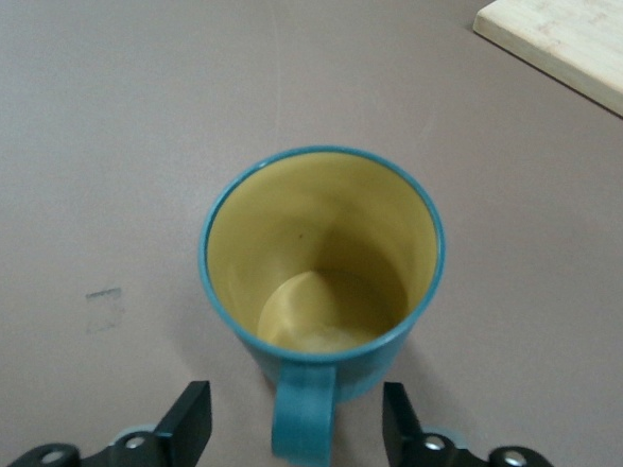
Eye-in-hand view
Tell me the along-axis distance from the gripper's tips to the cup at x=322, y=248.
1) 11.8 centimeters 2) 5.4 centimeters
2)
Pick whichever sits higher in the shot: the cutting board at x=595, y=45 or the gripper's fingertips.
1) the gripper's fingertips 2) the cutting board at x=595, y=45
2)
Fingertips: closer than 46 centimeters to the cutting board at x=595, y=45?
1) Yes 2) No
1)
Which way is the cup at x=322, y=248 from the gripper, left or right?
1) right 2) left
1)
